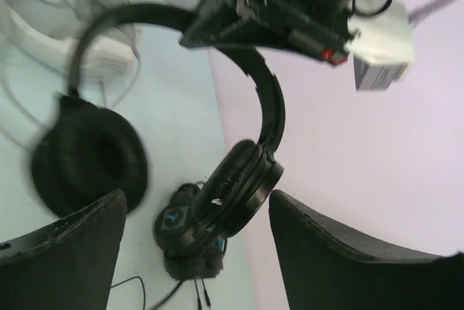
Input: If the small all-black on-ear headphones located at 88,157 were shoved to the left across the picture, would it head toward the middle or the edge?
Output: The edge
Input: If a portrait-mode effect kept the foreground crisp and blurred the background, which of the white headphones located at 110,55 or the small all-black on-ear headphones located at 88,157 would end up sharper?
Output: The small all-black on-ear headphones
Input: Once the picture is rotated 180 degrees, which would have the smaller top-origin y pixel value, the white headphones located at 110,55 or the small all-black on-ear headphones located at 88,157?
Output: The small all-black on-ear headphones
Input: Should the photographer's focus distance for the small all-black on-ear headphones located at 88,157 be set farther or nearer compared with that for the white headphones located at 110,55?
Output: Nearer
Input: If this photo were flipped top-to-bottom, on which side would the white headphones located at 110,55 appear, left or right?
Output: Left
Input: Which way should the white headphones located at 110,55 be pushed to move it toward the middle of the photo, left or right?
Output: Right
